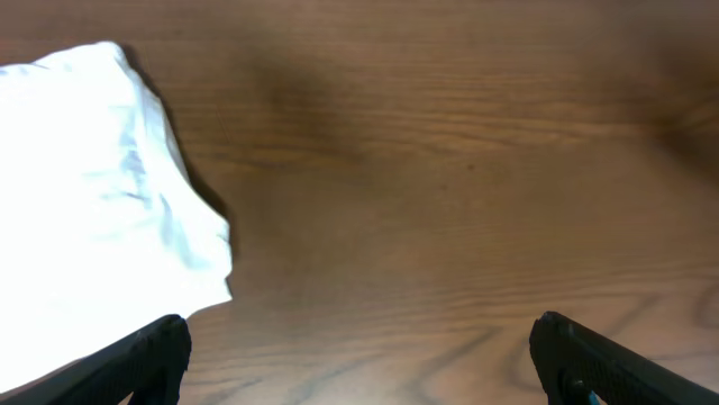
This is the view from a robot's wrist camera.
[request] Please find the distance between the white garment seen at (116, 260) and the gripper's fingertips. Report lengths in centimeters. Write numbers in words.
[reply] twenty-three centimetres
